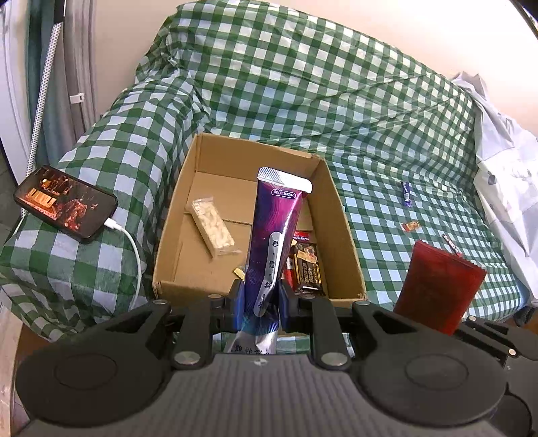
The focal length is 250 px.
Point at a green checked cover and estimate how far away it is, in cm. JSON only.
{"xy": [336, 101], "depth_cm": 69.3}
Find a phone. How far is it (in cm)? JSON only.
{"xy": [66, 203], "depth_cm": 23.9}
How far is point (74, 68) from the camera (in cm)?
50.0
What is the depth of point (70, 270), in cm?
20.9
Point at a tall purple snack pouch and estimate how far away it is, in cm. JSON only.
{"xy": [274, 235], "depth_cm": 15.4}
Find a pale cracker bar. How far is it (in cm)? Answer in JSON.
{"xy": [212, 227], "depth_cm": 42.2}
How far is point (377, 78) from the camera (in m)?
0.654
